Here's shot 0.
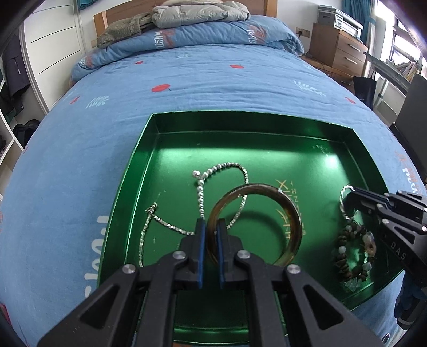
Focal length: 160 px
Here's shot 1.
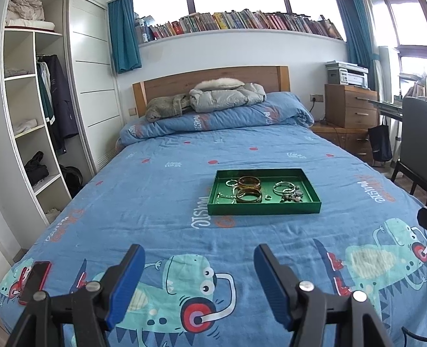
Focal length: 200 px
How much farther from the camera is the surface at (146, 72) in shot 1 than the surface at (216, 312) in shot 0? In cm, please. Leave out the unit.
171.0
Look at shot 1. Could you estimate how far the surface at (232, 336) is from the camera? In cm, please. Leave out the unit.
22.7
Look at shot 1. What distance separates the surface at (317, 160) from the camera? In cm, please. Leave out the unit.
79.4
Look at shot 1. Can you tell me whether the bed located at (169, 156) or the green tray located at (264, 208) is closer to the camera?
green tray
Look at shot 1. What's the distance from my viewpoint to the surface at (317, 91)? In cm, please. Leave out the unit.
185.9
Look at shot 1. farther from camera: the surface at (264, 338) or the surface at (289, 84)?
surface at (289, 84)
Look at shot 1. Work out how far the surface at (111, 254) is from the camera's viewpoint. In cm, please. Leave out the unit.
41.0
